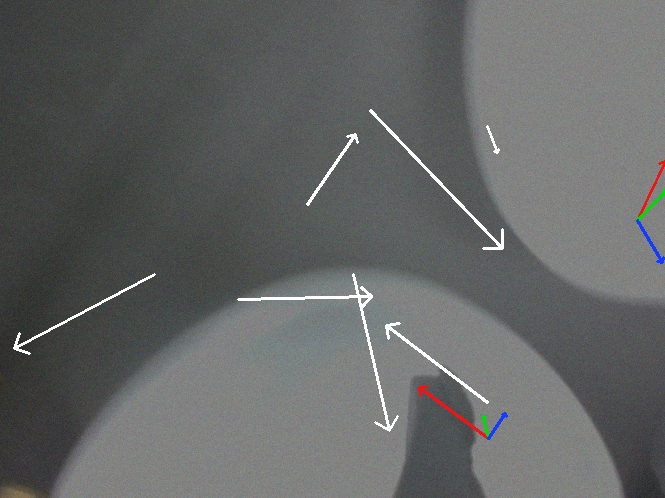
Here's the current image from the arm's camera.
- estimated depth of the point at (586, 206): 16.8 cm
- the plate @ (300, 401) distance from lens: 17.7 cm
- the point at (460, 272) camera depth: 17.7 cm
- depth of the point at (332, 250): 17.2 cm
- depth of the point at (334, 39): 15.9 cm
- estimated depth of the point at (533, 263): 17.9 cm
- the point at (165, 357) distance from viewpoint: 17.6 cm
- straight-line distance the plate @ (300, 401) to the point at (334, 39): 9.8 cm
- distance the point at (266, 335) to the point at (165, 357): 3.0 cm
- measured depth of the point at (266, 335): 17.0 cm
